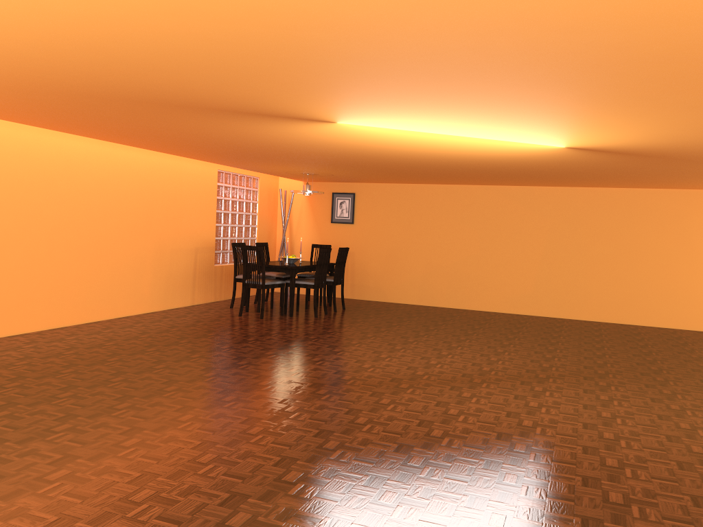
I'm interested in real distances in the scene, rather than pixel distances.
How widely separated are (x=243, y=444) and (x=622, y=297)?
6243mm

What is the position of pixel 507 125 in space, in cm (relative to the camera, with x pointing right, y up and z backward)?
(95, 84, -372)

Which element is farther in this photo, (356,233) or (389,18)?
(356,233)

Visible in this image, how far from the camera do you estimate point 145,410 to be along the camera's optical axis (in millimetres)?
3327

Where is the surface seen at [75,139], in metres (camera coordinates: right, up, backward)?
(-2.56, 1.15, -5.65)

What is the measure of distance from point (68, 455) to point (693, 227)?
7289 millimetres

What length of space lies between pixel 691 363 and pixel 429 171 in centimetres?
319

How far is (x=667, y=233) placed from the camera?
24.6 ft

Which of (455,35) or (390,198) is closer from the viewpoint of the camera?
(455,35)

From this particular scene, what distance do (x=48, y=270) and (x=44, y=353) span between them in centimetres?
118

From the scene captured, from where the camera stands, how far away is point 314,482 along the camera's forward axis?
8.16 feet

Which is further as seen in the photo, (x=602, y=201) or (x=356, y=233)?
(x=356, y=233)

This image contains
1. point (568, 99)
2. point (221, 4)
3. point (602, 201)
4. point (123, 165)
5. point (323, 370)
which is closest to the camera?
point (221, 4)

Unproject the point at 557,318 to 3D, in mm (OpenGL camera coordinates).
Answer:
(2683, -719, -7918)

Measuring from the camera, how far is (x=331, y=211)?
29.8ft

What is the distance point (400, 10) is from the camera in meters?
1.86

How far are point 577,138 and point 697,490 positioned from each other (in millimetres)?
2316

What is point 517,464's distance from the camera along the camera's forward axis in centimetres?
279

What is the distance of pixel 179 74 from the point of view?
9.21 feet

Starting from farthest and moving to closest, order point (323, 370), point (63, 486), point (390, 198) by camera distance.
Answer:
point (390, 198), point (323, 370), point (63, 486)

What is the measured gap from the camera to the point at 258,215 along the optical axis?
350 inches

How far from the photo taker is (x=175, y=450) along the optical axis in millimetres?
2762

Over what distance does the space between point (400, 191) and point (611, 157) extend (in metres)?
4.05
